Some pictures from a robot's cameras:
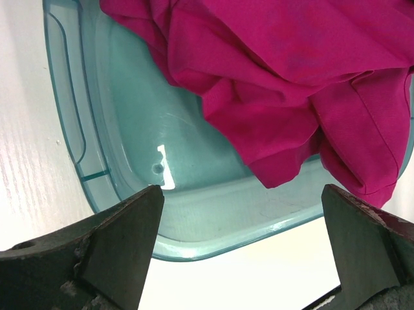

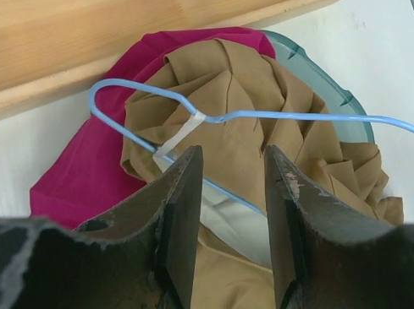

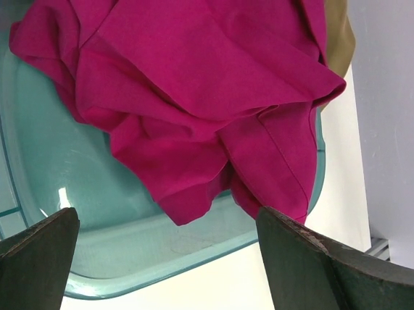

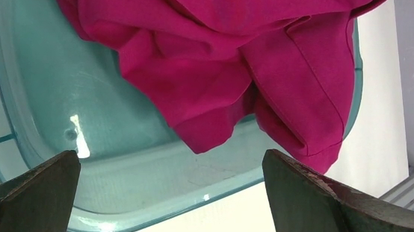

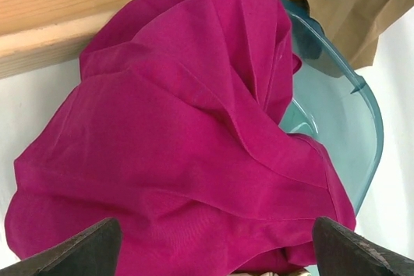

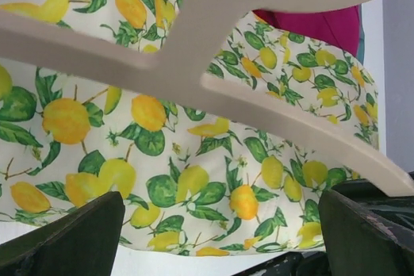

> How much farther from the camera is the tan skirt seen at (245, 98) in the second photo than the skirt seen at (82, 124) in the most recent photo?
15.4 cm
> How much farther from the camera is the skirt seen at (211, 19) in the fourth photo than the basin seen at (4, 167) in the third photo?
7.0 cm
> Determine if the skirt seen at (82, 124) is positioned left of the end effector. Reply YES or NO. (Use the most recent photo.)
YES
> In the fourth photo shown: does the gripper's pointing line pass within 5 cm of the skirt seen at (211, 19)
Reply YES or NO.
YES
